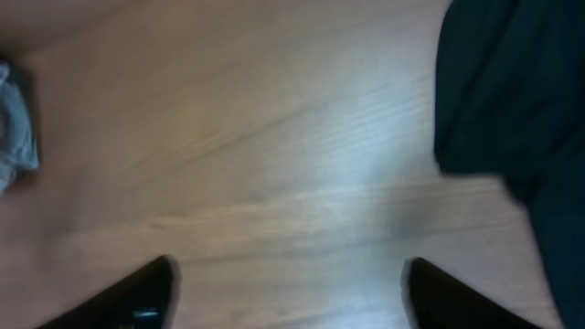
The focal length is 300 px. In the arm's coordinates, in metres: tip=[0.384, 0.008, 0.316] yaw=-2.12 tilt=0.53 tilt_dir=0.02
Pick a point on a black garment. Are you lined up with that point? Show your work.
Black garment: pixel (510, 109)
Where the gripper would land: (362, 192)
Gap right in the picture ≈ 0.159 m
Gap up in the picture ≈ 0.098 m
Picture right, in the arm's axes = (cos(yaw), sin(yaw)) = (cos(-2.12), sin(-2.12)) = (-0.522, -0.853)
Picture up, in the arm's axes = (-sin(yaw), cos(yaw)) = (0.853, -0.522)
Move = gap right * picture right + gap up * picture up = 0.159 * (-0.522, -0.853) + 0.098 * (0.853, -0.522) = (0.001, -0.187) m
Target = tip + move = (0.384, 0.008) + (0.001, -0.187) = (0.385, -0.179) m
Length of the move = sqrt(0.001^2 + (-0.187)^2) = 0.187 m
Lined up (within 0.02 m)? 0.187 >= 0.02, so no
